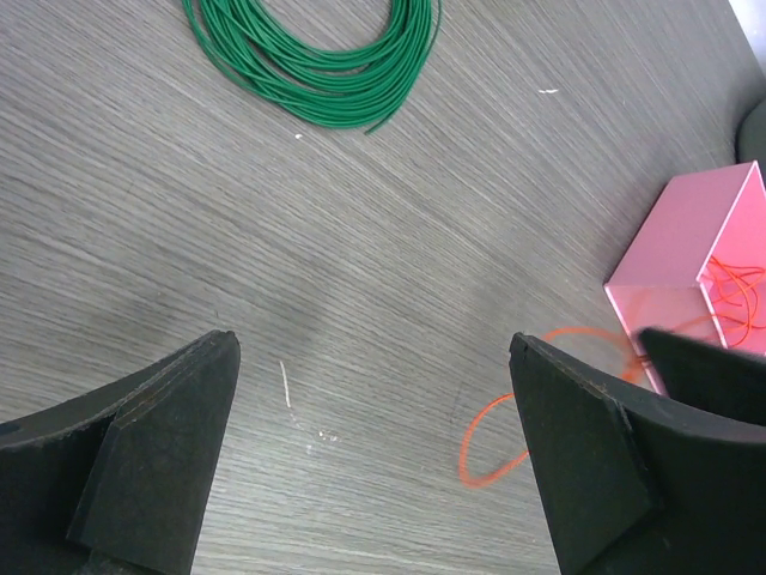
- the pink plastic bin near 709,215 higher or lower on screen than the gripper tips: higher
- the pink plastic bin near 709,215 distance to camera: 15.2 in
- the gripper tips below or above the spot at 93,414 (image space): above
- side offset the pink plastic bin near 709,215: 10.8 in to the right
